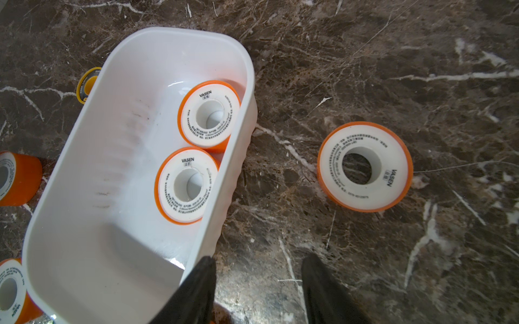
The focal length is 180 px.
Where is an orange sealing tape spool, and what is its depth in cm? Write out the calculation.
Location: (366, 138)
Endpoints: (354, 210), (376, 123)
Size in the image = √((376 − 354)² + (210 − 123)²) = 90 px
Physical size ≈ 7.1 cm
Distance = focal length × physical size / size in the image = 180 × 7.1 / 90 = 14.2 cm
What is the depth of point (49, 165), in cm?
26.4
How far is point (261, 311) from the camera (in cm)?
16.7
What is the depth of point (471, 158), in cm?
15.7
